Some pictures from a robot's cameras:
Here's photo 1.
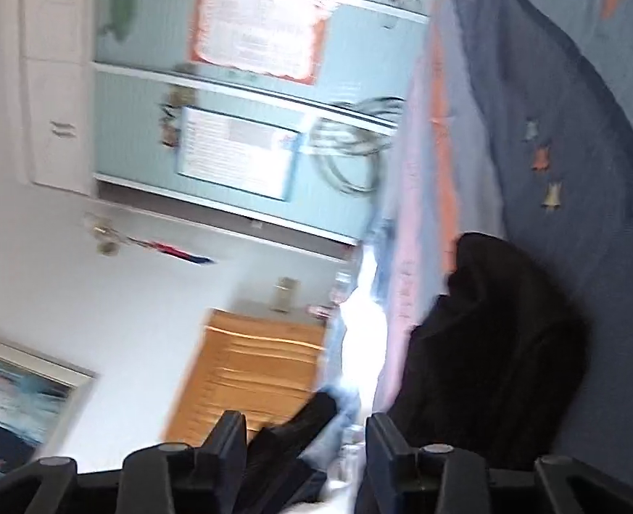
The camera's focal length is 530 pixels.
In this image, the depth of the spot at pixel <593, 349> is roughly twenty-two centimetres.
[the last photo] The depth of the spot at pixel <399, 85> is two hundred forty-three centimetres.
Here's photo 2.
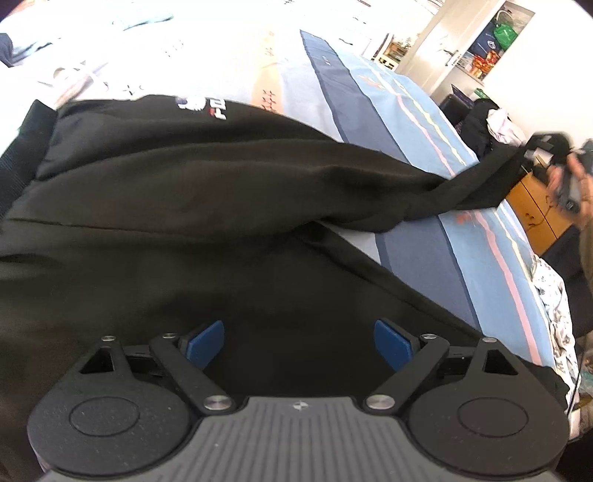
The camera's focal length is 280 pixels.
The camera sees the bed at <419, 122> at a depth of seventy-two centimetres.
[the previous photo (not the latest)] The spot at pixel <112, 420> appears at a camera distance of two hundred one centimetres.
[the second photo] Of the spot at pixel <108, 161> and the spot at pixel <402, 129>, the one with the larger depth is the spot at pixel <402, 129>.
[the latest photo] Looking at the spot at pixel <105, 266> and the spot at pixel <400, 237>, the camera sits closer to the spot at pixel <105, 266>.
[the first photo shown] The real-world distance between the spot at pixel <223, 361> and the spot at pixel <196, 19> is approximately one hundred fifty-eight centimetres.
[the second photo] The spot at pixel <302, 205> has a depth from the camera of twenty-one centimetres.
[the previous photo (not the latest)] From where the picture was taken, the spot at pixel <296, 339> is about two hundred twenty-six centimetres away.
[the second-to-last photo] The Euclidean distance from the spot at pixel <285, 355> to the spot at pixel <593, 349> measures two hundred two centimetres.
